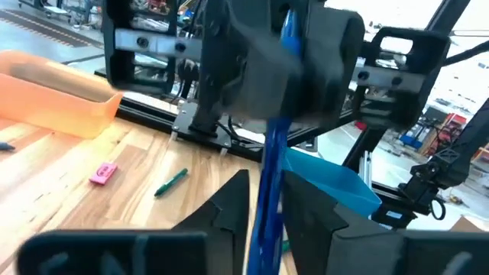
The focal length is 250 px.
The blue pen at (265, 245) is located 0.026 meters from the end effector's fingertips.
